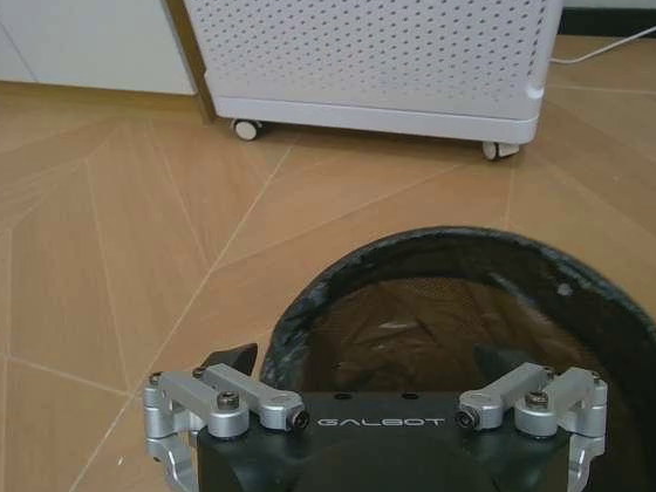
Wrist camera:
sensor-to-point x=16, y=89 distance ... 110.9cm.
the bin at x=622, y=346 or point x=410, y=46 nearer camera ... The bin at x=622, y=346.
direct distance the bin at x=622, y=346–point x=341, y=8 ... 56.8cm.
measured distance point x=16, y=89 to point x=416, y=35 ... 98.7cm.
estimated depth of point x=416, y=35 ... 63.9cm.
